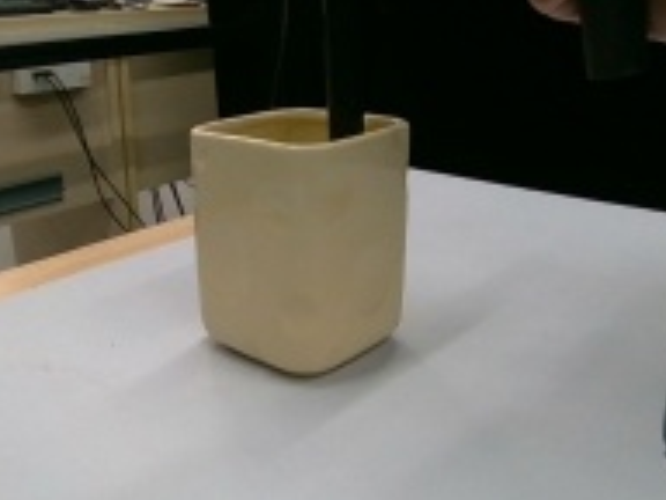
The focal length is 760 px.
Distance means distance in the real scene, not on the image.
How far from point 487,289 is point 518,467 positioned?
0.18 meters

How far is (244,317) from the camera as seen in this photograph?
348mm

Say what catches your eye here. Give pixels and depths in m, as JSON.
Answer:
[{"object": "cup", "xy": [300, 241], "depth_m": 0.319}]

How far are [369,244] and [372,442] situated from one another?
0.09 metres

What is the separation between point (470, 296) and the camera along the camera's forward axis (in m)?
0.45

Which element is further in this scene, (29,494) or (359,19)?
(359,19)

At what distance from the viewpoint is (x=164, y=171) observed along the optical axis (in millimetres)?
1765

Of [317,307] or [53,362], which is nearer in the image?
[317,307]

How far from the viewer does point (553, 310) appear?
0.43 metres

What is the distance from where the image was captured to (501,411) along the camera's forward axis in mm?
328

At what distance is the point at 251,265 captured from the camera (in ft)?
1.10

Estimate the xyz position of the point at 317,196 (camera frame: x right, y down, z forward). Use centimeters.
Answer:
(-0.7, -2.2, 31.4)

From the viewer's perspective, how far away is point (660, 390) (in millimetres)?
346

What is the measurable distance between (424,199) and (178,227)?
20.6 cm

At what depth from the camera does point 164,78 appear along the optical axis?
1.69 m

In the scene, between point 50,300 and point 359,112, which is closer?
point 359,112

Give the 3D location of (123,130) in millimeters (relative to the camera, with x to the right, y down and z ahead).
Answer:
(-473, -270, 1655)

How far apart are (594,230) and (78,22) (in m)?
1.14
